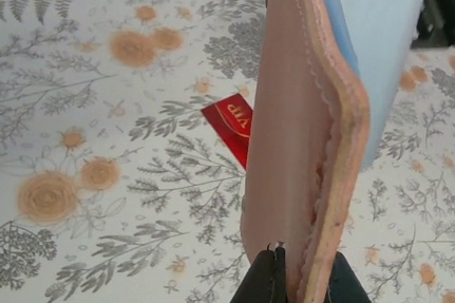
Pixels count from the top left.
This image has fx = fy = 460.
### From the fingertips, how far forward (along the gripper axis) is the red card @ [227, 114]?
About 34.6 centimeters along the axis.

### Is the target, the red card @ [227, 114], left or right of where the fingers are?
The answer is left.

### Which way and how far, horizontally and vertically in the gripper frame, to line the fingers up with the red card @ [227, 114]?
Shift 7.3 centimeters to the left and 12.8 centimeters down.

